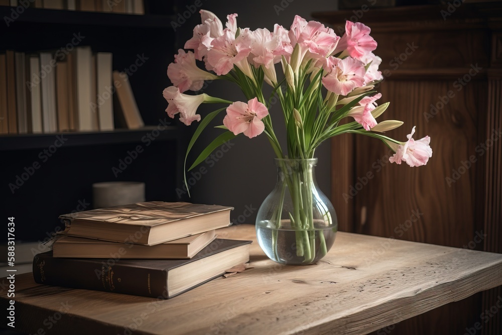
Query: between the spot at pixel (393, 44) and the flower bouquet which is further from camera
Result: spot at pixel (393, 44)
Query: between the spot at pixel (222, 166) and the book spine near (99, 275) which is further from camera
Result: spot at pixel (222, 166)
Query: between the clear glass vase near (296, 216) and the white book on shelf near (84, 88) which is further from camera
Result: white book on shelf
